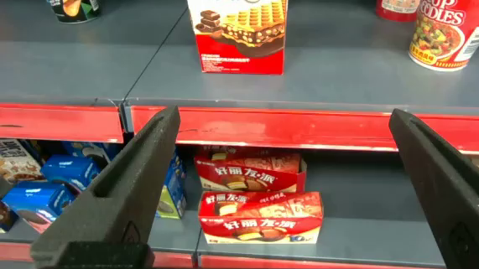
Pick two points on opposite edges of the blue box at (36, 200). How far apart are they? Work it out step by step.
Real size ≈ 9.0 cm
Edges: (21, 217), (52, 183)
Apparent size = √((52 - 21)² + (217 - 183)²) = 46 px
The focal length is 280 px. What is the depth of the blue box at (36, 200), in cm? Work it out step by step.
Distance from the camera = focal length · real size / apparent size = 280 · 9.0 / 46 = 54.8 cm
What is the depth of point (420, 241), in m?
0.60
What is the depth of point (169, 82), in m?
0.32
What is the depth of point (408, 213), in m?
0.65
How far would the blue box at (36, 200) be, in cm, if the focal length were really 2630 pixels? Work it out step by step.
Distance from the camera = focal length · real size / apparent size = 2630 · 9.0 / 46 = 514.6 cm
